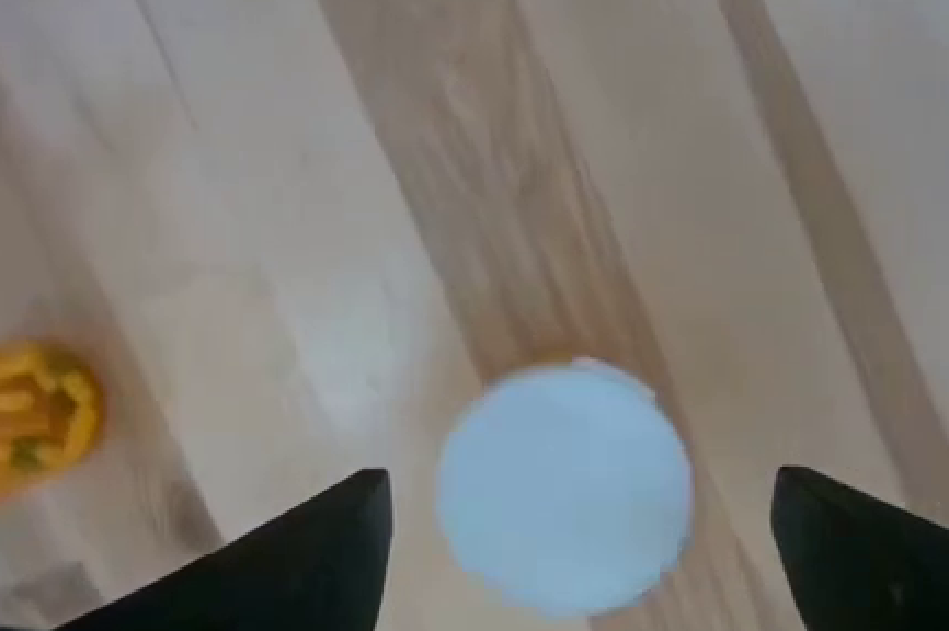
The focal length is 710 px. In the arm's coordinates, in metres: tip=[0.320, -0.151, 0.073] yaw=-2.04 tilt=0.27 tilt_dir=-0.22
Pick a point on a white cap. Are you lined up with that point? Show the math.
White cap: pixel (566, 465)
Going straight down, the gripper lands at: (589, 481)
Error right in the picture ≈ -0.004 m
Error up in the picture ≈ 0.002 m
Picture right, in the arm's axes = (cos(yaw), sin(yaw)) = (cos(-2.04), sin(-2.04)) = (-0.452, -0.892)
Picture up, in the arm's axes = (-sin(yaw), cos(yaw)) = (0.892, -0.452)
Move = error right × picture right + error up × picture up = -0.004 × (-0.452, -0.892) + 0.002 × (0.892, -0.452) = (0.004, 0.003) m
New position = tip + move = (0.320, -0.151) + (0.004, 0.003) = (0.324, -0.148) m
Length of the move = √(0.004² + 0.003²) = 0.005 m
Lined up (within 0.02 m)? 0.005 < 0.02, so yes
